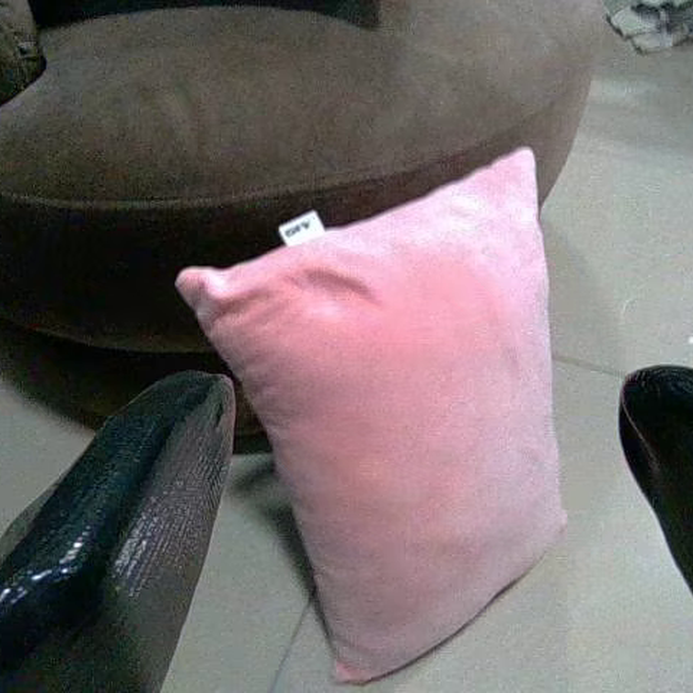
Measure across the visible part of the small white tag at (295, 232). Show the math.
Physical size ≈ 3.2 cm
Endpoints: (281, 240), (321, 220)
Size in the image = sqrt((321 - 281)^2 + (240 - 220)^2) = 45 px
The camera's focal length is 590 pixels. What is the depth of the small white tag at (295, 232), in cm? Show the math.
Depth = focal length * physical size / size in the image = 590 * 3.2 / 45 = 42.0 cm
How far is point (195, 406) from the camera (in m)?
0.09
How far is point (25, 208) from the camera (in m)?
0.42
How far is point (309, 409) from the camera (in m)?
0.39
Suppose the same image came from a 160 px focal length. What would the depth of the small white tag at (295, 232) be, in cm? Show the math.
Depth = focal length * physical size / size in the image = 160 * 3.2 / 45 = 11.4 cm
